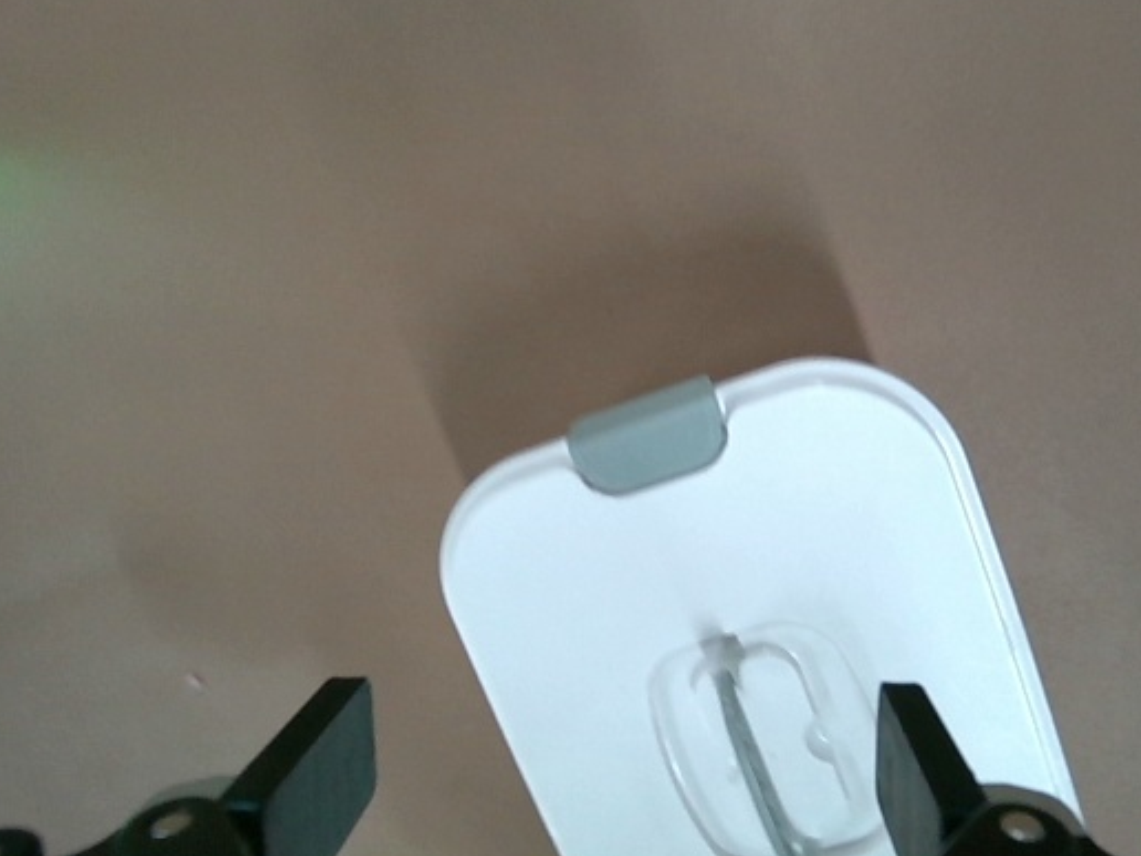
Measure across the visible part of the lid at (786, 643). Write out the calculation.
Real size ≈ 23.4 cm
Endpoints: (512, 745), (999, 565)
Apparent size = √((999 - 512)² + (745 - 565)²) = 519 px
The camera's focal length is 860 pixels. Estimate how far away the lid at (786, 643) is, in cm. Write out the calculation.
Depth = focal length × real size / apparent size = 860 × 23.4 / 519 = 38.8 cm
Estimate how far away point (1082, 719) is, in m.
0.526
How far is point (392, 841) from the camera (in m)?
0.606
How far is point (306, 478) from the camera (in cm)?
54.9
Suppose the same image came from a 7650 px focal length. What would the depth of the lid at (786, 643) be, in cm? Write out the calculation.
Depth = focal length × real size / apparent size = 7650 × 23.4 / 519 = 344.9 cm
